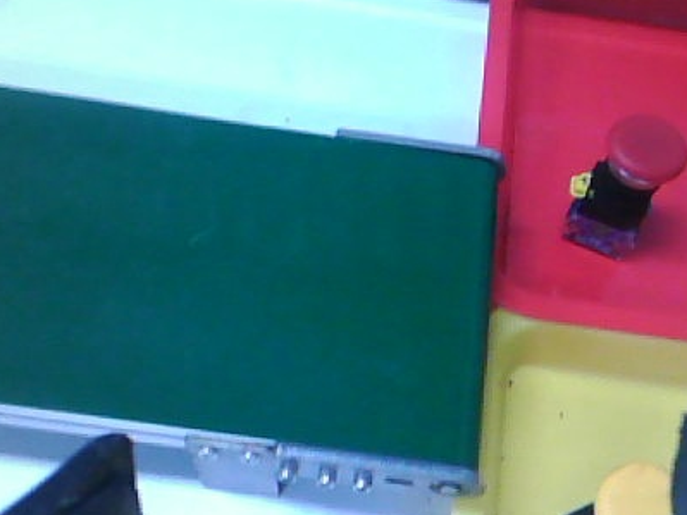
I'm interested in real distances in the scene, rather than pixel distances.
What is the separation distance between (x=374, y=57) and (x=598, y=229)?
0.566 feet

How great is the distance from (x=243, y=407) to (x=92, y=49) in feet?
0.885

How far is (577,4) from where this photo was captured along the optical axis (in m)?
0.518

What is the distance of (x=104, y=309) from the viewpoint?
13.61 inches

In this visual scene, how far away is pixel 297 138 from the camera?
388 millimetres

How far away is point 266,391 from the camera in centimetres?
33.0

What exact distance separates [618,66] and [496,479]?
0.890 ft

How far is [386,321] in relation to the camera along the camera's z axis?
0.346 m

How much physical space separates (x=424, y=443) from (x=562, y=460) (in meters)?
0.100

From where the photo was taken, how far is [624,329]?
386 mm

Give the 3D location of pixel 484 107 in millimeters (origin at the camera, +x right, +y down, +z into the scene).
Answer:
(75, -80, 449)

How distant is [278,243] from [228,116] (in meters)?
0.143

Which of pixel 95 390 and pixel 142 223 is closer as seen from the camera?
pixel 95 390

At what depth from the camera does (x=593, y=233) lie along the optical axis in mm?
429

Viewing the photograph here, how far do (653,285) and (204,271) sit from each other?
230mm

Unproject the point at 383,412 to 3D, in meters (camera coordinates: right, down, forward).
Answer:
(0.015, 0.060, 0.327)

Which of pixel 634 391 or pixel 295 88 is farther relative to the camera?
pixel 295 88

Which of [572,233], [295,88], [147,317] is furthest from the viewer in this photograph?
[295,88]

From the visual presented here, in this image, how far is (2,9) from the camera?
1.691 feet

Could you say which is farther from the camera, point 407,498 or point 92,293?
point 407,498

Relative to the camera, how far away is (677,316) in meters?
0.422

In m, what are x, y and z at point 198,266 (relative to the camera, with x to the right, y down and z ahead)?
(-0.060, 0.004, 0.356)

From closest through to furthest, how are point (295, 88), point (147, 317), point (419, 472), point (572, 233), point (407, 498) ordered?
1. point (419, 472)
2. point (147, 317)
3. point (407, 498)
4. point (572, 233)
5. point (295, 88)
